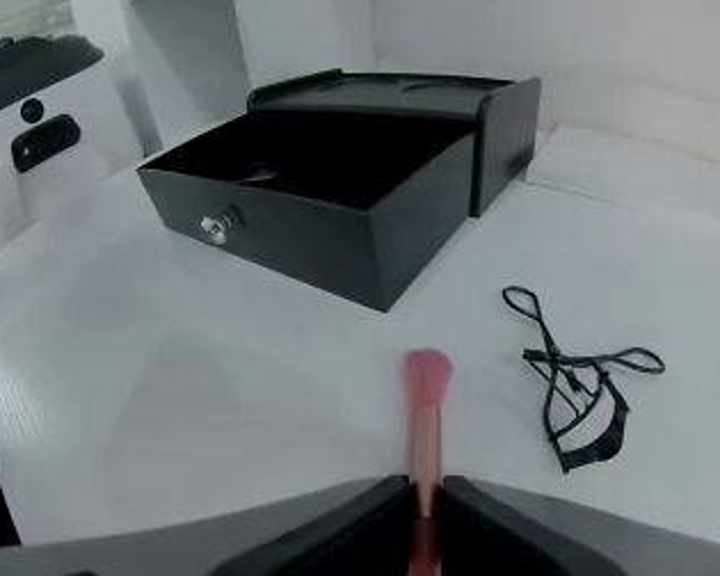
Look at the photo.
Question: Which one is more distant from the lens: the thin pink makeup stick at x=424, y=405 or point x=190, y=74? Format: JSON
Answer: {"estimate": "point x=190, y=74"}

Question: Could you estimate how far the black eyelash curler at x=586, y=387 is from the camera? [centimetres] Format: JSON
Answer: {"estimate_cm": 12.1}

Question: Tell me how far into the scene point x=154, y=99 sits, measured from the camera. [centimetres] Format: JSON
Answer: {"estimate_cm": 50.6}

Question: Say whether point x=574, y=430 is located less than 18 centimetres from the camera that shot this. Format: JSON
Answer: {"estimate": true}

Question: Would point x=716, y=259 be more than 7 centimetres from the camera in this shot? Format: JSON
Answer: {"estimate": true}

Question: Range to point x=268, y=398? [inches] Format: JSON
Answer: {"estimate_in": 5.8}

